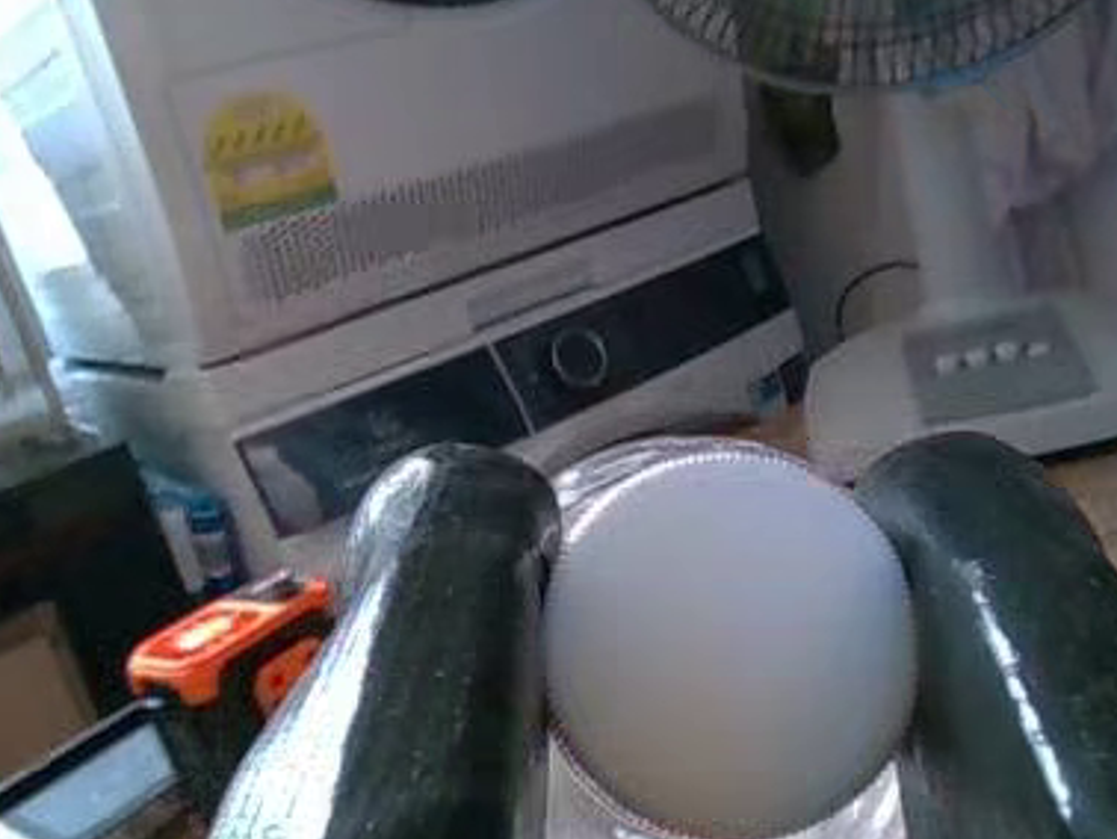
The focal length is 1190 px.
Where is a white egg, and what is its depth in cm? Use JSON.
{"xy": [725, 604], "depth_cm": 8.7}
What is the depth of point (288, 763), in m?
0.063
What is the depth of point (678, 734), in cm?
8.4
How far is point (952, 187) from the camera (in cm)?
78.8
